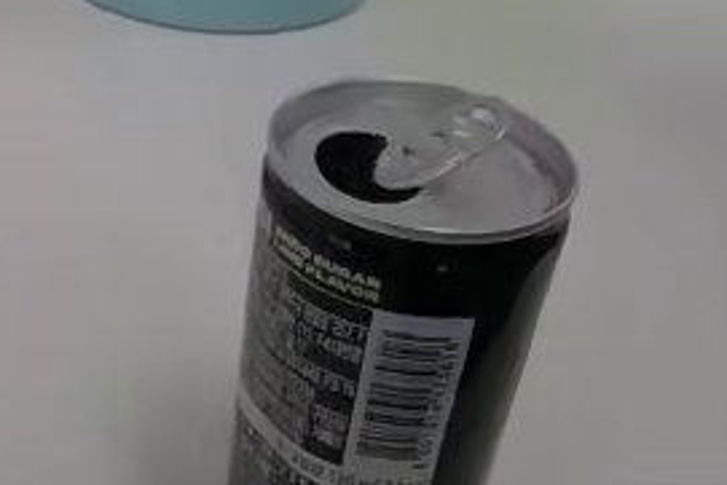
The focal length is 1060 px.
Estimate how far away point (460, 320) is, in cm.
16.6
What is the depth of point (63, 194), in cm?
35.0
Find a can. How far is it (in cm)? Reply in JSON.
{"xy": [395, 293], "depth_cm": 16.3}
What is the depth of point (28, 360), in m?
0.279
